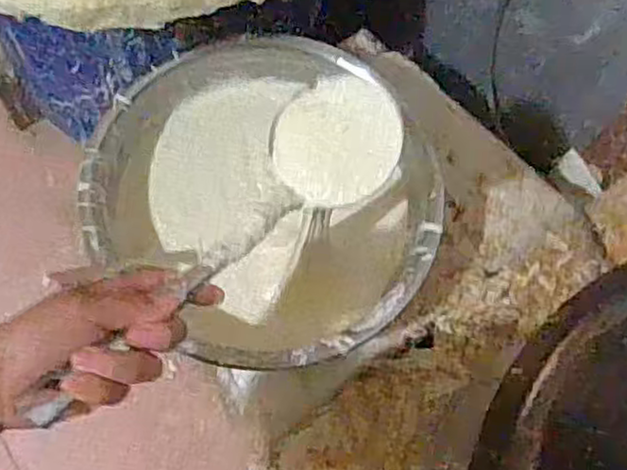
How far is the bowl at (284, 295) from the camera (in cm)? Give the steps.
Edge pixels: (76, 202), (445, 202)
Physical size ≈ 44.3 cm
Size in pixels = 445 - 76 = 369 px
Focal length ≈ 690 px
Distance = focal length × physical size / size in pixels = 690 × 44.3 / 369 = 82.8 cm
